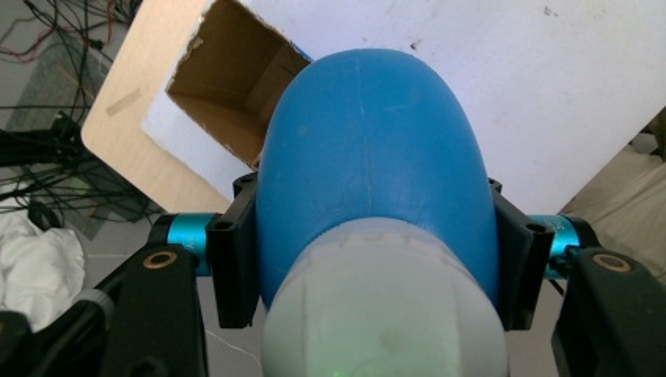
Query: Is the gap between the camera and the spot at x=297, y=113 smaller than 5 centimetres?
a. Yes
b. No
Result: b
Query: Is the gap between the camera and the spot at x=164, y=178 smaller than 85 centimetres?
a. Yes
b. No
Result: a
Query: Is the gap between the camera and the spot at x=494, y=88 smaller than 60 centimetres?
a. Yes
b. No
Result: a
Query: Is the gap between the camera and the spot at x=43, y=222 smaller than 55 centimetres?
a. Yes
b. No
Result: b
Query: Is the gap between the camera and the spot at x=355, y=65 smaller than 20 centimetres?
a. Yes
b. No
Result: a
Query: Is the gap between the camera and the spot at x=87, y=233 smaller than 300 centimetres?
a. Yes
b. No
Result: a
